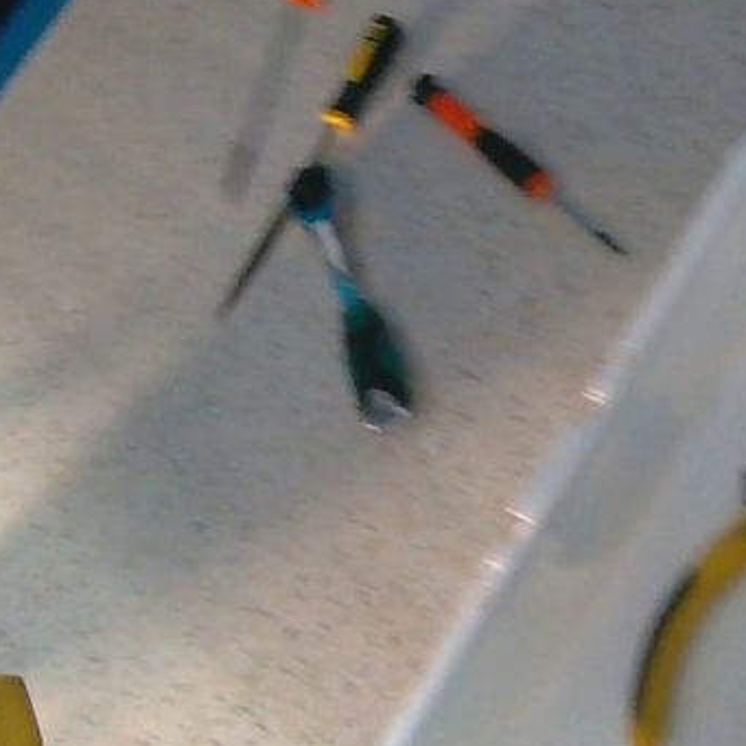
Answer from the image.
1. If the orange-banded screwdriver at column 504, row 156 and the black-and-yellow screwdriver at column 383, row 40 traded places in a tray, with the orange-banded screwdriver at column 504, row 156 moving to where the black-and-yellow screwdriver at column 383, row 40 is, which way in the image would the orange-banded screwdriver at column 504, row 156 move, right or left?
left
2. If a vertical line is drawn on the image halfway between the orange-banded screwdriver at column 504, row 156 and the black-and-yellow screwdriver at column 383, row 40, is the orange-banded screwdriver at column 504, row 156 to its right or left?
right
